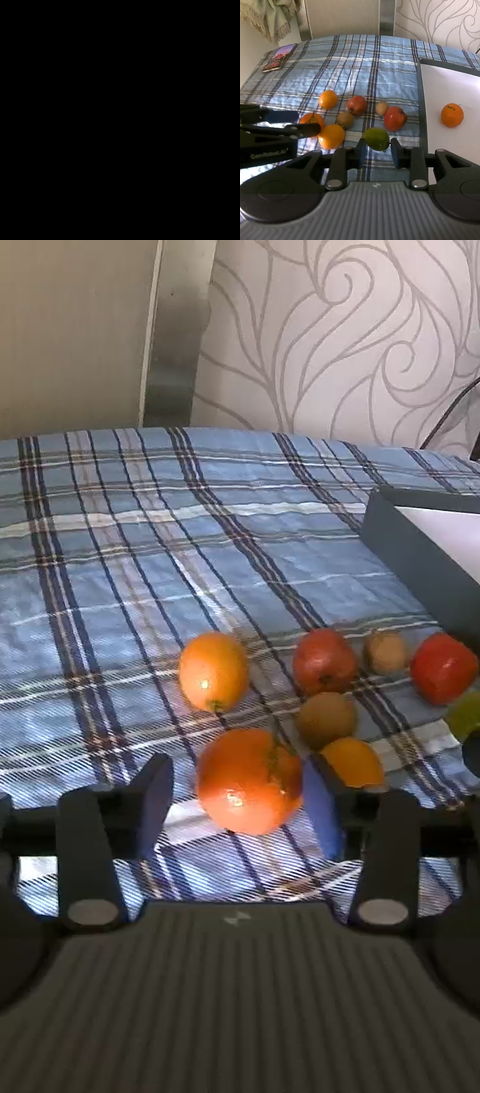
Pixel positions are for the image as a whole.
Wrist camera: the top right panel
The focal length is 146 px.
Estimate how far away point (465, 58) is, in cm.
38.5
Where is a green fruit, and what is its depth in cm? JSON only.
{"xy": [376, 141], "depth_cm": 14.3}
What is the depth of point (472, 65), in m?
0.365
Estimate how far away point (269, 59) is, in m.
0.383
